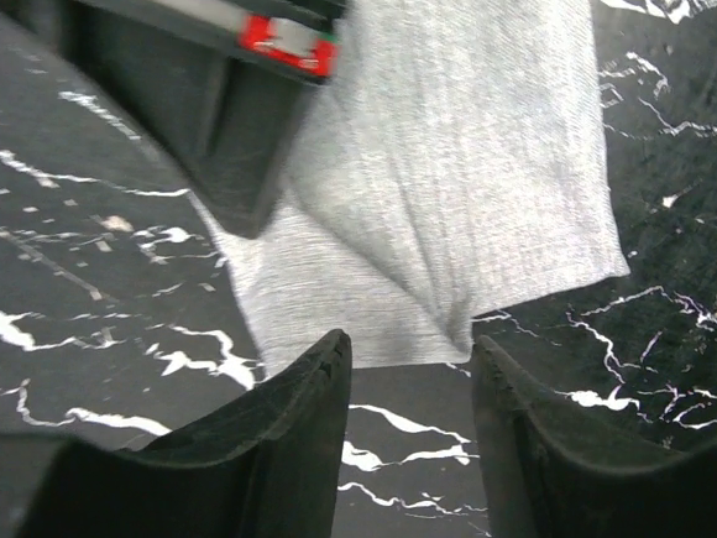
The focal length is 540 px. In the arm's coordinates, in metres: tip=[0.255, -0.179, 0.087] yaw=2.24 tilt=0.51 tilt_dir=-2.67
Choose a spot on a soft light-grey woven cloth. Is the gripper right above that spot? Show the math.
Soft light-grey woven cloth: at (443, 220)
Spot straight below the gripper: (392, 264)
Error right in the image ≈ 0.019 m
Error up in the image ≈ 0.017 m
Image right, in the arm's axes = (cos(yaw), sin(yaw)) = (cos(2.24), sin(2.24)) = (-0.620, 0.784)
Image up, in the arm's axes = (-sin(yaw), cos(yaw)) = (-0.784, -0.620)
Move = error right × image right + error up × image up = 0.019 × (-0.620, 0.784) + 0.017 × (-0.784, -0.620) = (-0.025, 0.004) m
Target = tip + move = (0.255, -0.179) + (-0.025, 0.004) = (0.230, -0.175) m
Length of the move = √((-0.025)² + 0.004²) = 0.025 m
Lined up (within 0.02 m)? 0.025 ≥ 0.02, so no
